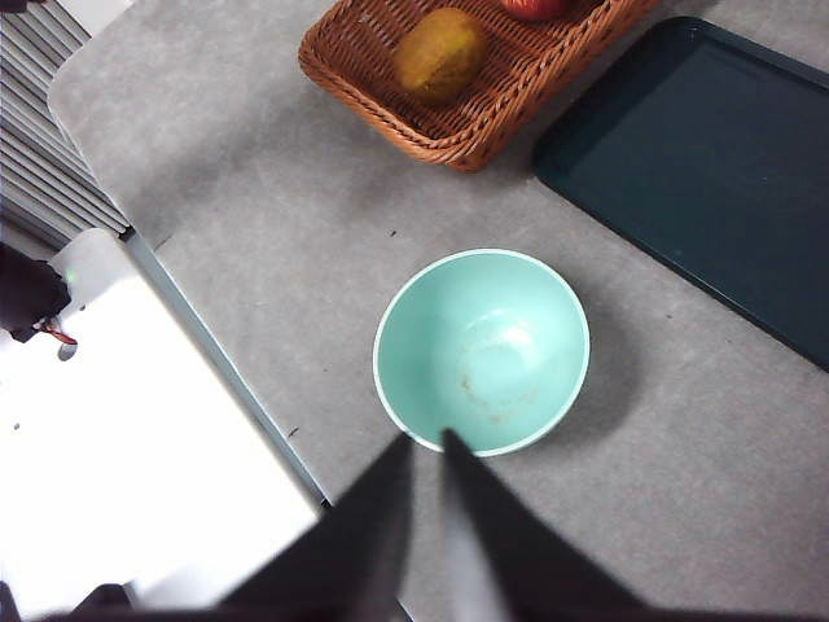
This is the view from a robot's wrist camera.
Q: Considering the basket seen at [346, 48] and the dark tray seen at [694, 149], which is farther from the gripper's fingertip position?
A: basket
Q: So in this frame, is the gripper off to the left or the right of the bowl seen at [482, 342]?
A: left
Q: In the camera image, is the basket seen at [346, 48] up or down from the bowl seen at [482, 342]?
A: up
Q: Is 10 cm of forward travel too little to carry the fingertips to the point where they line up with the bowl seen at [482, 342]? Return a boolean.
A: True
